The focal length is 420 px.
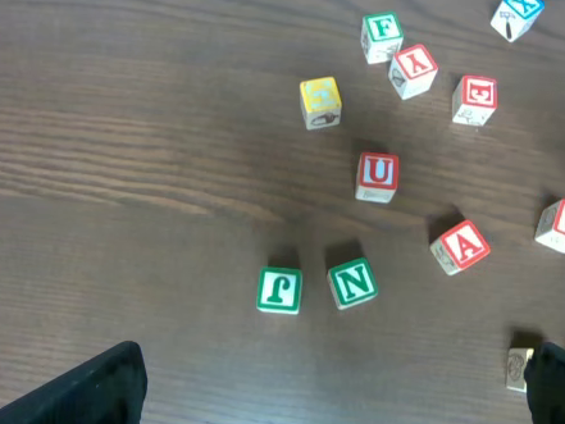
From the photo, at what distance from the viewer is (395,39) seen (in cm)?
36.3

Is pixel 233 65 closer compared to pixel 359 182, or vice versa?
pixel 359 182

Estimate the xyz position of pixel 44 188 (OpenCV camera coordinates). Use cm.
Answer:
(-19.8, -1.9, 37.3)

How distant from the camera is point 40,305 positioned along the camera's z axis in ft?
1.123

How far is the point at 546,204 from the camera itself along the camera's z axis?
0.337m

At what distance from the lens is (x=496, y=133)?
0.361m

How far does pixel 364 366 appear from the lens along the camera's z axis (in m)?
0.309

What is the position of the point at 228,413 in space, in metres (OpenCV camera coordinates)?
(-0.039, 0.147, 0.307)

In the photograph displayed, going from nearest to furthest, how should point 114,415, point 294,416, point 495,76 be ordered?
point 114,415
point 294,416
point 495,76

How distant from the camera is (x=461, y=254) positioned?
0.300 m

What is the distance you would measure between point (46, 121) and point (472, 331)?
40.5 centimetres

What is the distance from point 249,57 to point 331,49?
7.9cm

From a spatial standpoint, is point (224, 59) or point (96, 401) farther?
point (224, 59)

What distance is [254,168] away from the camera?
14.42 inches

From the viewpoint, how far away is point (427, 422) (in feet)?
0.965

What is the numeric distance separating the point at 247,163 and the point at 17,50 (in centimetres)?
24.8

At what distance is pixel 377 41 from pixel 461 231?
0.603 feet
